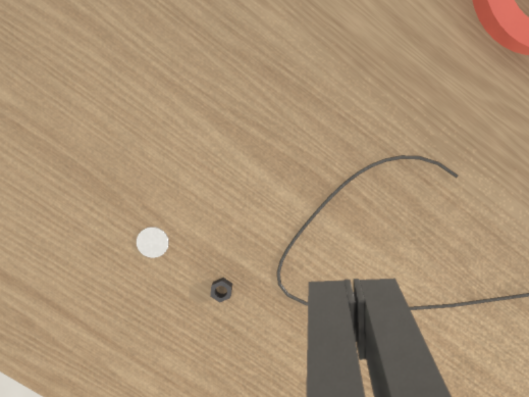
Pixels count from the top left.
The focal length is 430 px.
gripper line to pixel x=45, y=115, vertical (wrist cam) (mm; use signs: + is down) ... -49
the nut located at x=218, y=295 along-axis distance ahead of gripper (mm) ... 215
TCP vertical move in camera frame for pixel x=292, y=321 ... down
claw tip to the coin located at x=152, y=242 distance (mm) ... 262
